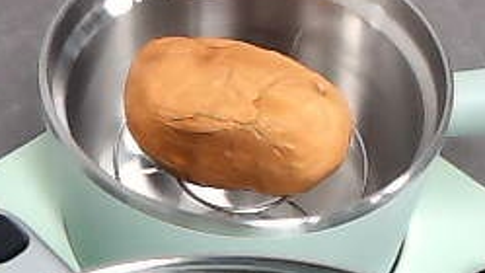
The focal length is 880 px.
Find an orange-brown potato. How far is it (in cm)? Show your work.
Location: (236, 112)
Opposite edges: (125, 90), (349, 142)
Apparent span = √((349 − 125)² + (142 − 90)²) = 230 px
True span ≈ 8.9 cm
Depth = focal length × true span / apparent span = 880 × 8.9 / 230 = 34.1 cm
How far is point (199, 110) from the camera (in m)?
0.330
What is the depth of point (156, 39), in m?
0.357
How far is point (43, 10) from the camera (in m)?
0.567
